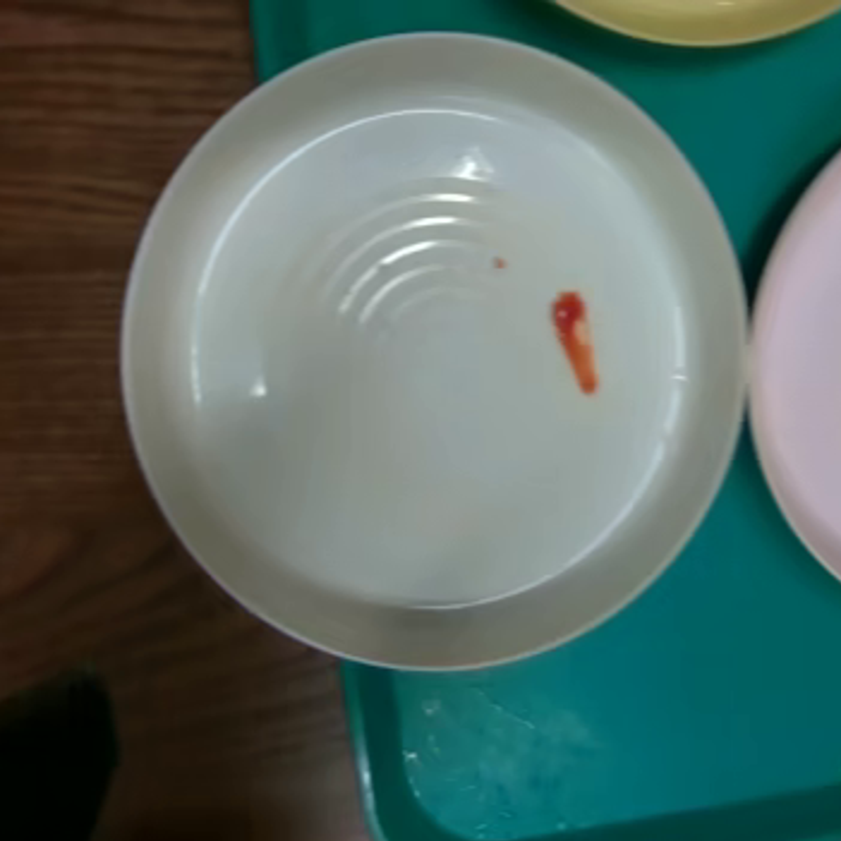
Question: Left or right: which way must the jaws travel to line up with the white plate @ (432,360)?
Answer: Left, that's it.

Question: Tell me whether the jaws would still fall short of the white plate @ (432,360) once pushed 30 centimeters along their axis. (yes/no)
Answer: No

